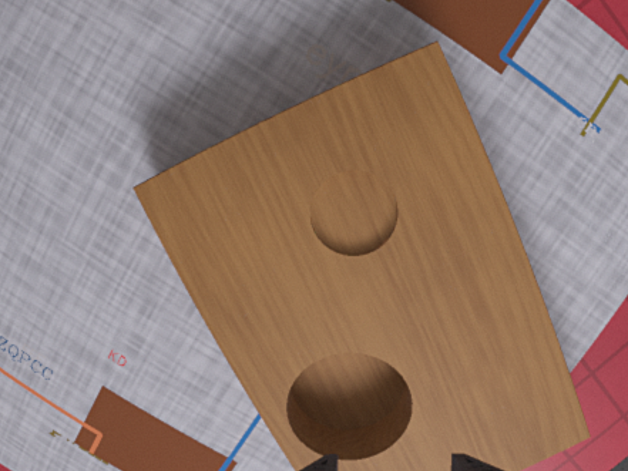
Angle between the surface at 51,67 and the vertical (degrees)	90°
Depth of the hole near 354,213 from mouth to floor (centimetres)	0.4 cm
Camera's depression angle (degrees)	76°
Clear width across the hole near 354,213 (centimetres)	3.4 cm
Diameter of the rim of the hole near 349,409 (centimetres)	5.5 cm
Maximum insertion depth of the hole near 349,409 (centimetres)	2.7 cm
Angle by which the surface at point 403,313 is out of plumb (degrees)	90°
